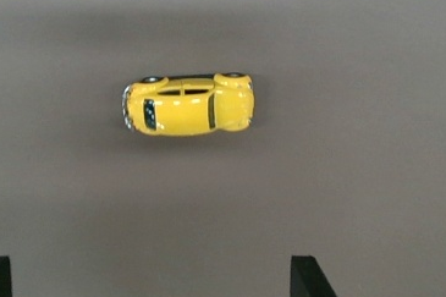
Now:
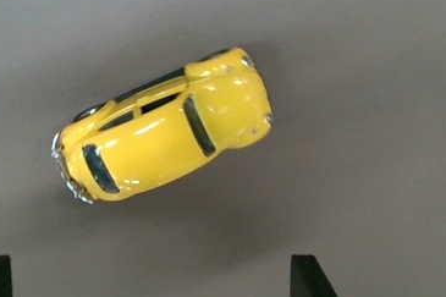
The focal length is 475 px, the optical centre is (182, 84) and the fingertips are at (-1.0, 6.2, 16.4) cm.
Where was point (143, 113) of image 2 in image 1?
[186, 94]
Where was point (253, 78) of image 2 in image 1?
[249, 95]
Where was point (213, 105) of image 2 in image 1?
[223, 104]
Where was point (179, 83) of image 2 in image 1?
[209, 83]
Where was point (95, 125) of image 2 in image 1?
[155, 89]
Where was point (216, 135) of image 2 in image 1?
[219, 119]
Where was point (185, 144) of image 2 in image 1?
[201, 119]
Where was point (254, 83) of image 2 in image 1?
[249, 98]
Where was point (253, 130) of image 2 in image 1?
[239, 123]
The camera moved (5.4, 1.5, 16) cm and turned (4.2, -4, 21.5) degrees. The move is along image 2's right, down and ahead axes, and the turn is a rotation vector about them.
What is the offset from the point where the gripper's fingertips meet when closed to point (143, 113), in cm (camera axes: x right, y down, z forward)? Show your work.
Same point in image 1: (186, 94)
Lens distortion: small
Corrected for the turn = (186, 94) rotated by (-4.2, 4, -21.5) degrees = (228, 120)
Disparity in x = 228 - 143 = 85 px
Pixels from centre = 228 - 182 = 46 px
Depth = (focal length * move right - pixels from centre * move ahead) / disparity = (475 * 5.4 - 46 * 16) / 85 = (2565 - 736) / 85 = 1829 / 85 = 21.5 cm
Right of the camera = (x - centre x) * depth / focal length = (143 - 182) * 21.5 / 475 = -1.8 cm
Down from the camera = (y - centre y) * depth / focal length = (113 - 84) * 21.5 / 475 = 1.3 cm
From the fingertips = (right, down, depth) - fingertips = (-1.8, 1.3, 21.5) - (-1.0, 6.2, 16.4) = (-0.8, -4.9, 5.1) cm
Between the fingers? no
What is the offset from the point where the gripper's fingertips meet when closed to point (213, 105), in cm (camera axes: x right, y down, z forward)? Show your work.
Same point in image 1: (223, 104)
Lens distortion: small
Corrected for the turn = (223, 104) rotated by (-4.2, 4, -21.5) degrees = (267, 116)
Disparity in x = 267 - 213 = 54 px
Pixels from centre = 267 - 182 = 85 px
Depth = (focal length * move right - pixels from centre * move ahead) / disparity = (475 * 5.4 - 85 * 16) / 54 = (2565 - 1360) / 54 = 1205 / 54 = 22.3 cm
Right of the camera = (x - centre x) * depth / focal length = (213 - 182) * 22.3 / 475 = 1.5 cm
Down from the camera = (y - centre y) * depth / focal length = (105 - 84) * 22.3 / 475 = 1.0 cm
From the fingertips = (right, down, depth) - fingertips = (1.5, 1.0, 22.3) - (-1.0, 6.2, 16.4) = (2.5, -5.2, 5.9) cm
Between the fingers? no
